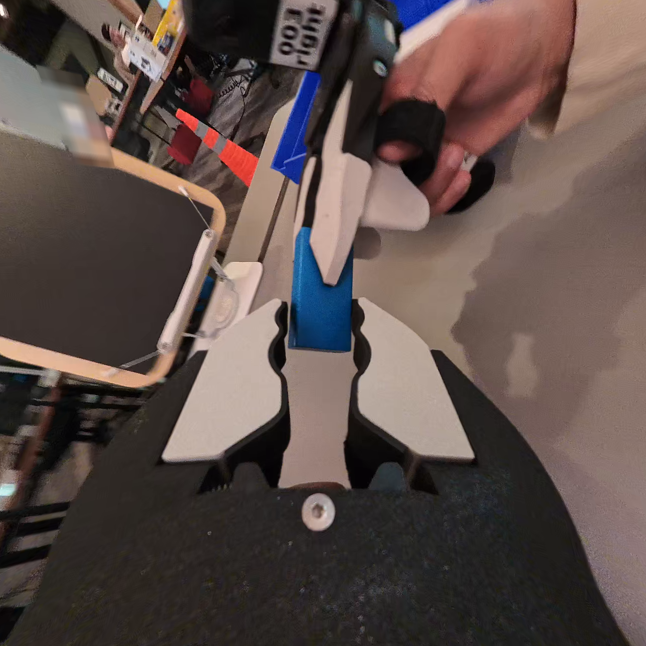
the surface at (249, 272) depth (from camera) (inches):
23
viewer distance to the surface at (154, 47) (inches):
84
the surface at (153, 115) distance to camera (inches):
173
depth at the surface at (2, 35) (inches):
191
distance the surface at (2, 35) to the surface at (249, 272) (inches):
339
true distance the surface at (575, 71) to the surface at (357, 272) (inches):
10
the surface at (243, 364) range from camera (inches):
3
